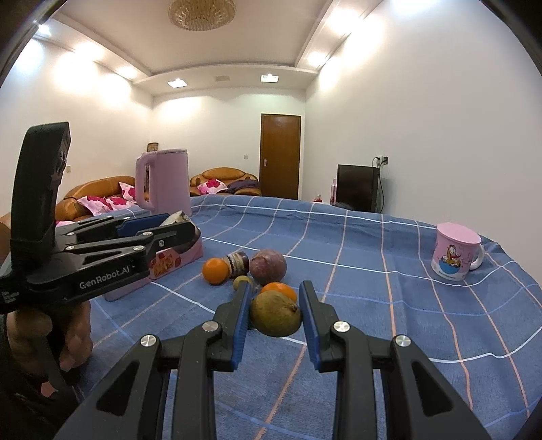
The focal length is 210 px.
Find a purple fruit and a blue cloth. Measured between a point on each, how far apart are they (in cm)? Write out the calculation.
Purple fruit: pixel (268, 261), depth ≈ 26.3 cm
Blue cloth: pixel (373, 271), depth ≈ 31.6 cm
Gap in the image plane ≈ 17.5 cm
Depth gap = 31.6 - 26.3 = 5.3 cm
Distance = sqrt(gap in the image plane^2 + depth gap^2) = sqrt(17.5^2 + 5.3^2) = 18.3 cm
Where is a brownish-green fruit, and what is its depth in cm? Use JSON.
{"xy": [275, 314], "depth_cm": 9.9}
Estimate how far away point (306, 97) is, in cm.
391.1
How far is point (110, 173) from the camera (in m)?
2.663
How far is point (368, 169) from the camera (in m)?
1.578
